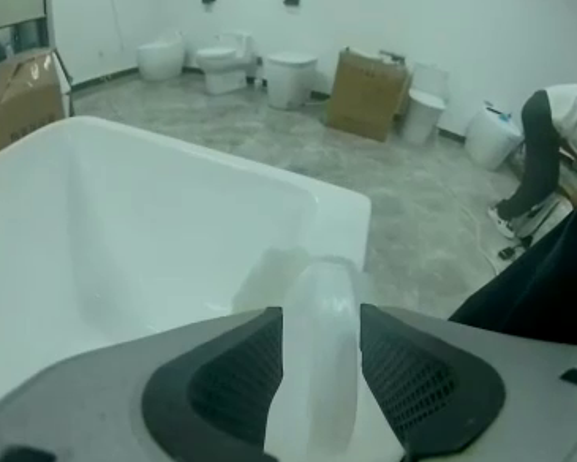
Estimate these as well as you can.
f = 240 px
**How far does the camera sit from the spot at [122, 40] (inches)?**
89.2

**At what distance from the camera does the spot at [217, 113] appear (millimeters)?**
1913

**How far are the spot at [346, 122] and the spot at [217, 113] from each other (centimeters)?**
115.3

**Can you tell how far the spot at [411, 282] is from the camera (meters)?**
0.939

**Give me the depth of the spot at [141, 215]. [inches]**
19.0

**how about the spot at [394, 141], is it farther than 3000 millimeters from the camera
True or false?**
False

